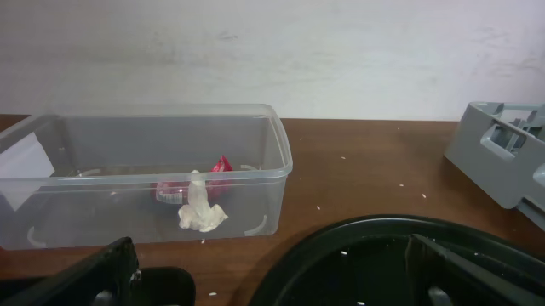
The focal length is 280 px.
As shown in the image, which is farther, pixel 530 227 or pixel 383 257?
pixel 530 227

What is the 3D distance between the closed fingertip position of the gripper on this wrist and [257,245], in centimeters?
22.6

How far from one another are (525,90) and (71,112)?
910 mm

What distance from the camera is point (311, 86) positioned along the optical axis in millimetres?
592

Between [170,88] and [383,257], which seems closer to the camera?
[383,257]

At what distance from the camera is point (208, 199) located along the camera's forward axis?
0.271 metres

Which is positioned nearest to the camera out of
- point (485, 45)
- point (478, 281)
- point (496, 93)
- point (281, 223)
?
point (478, 281)

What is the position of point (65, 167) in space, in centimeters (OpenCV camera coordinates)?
(-30.3, 1.9, 40.0)

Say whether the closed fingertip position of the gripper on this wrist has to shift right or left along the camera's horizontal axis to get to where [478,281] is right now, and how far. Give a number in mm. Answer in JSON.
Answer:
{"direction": "right", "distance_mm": 48}

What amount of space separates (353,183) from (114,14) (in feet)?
1.655

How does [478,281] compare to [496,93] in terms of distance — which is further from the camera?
[496,93]

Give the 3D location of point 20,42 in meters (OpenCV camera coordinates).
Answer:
(-0.457, -0.202, 0.497)

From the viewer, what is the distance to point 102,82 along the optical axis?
1.793 feet

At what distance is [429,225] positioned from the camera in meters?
0.323

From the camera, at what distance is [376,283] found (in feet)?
0.886

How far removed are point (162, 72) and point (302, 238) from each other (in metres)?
0.430

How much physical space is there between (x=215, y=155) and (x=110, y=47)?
0.997 feet

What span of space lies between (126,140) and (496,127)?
0.557 meters

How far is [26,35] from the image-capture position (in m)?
0.492

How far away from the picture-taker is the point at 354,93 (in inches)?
23.90

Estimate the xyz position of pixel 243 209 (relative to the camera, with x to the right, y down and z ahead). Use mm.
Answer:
(-31, 58, 287)

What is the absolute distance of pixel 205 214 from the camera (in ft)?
0.935

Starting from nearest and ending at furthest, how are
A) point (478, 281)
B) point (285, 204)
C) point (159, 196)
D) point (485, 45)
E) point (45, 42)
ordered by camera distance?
point (478, 281) → point (159, 196) → point (285, 204) → point (45, 42) → point (485, 45)

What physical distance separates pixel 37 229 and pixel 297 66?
48.3 cm

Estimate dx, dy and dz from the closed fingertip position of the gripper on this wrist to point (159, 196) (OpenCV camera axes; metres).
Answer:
(-0.106, 0.007, 0.166)

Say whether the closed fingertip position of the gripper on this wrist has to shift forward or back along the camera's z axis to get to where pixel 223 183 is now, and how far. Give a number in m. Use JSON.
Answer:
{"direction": "forward", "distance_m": 0.162}

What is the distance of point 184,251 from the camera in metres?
0.298
